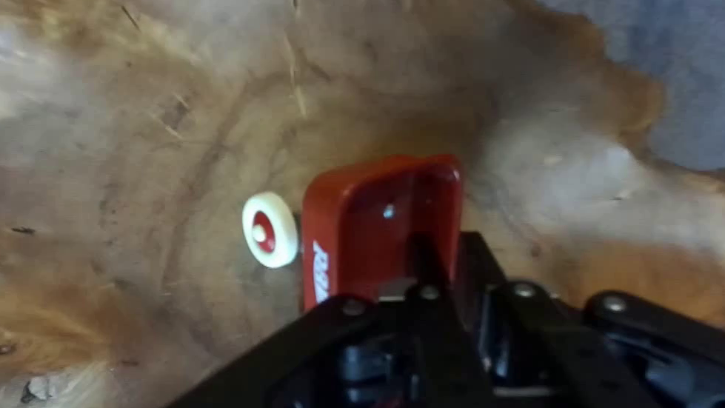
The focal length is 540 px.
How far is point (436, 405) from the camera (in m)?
0.084
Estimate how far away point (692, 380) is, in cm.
10.4
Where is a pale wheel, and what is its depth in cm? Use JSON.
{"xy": [269, 229], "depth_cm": 17.7}
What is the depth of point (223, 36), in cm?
16.2
